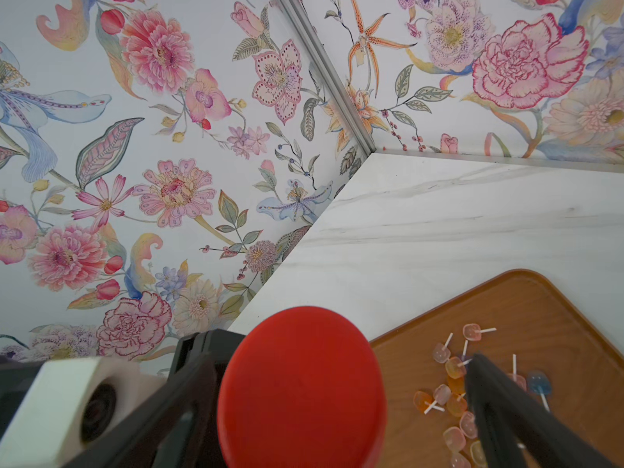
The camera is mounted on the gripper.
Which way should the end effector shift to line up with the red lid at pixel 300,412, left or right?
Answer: left
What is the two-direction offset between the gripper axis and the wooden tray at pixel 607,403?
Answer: 25.9 cm right, 17.2 cm down
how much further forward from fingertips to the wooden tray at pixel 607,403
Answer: 9.5 cm
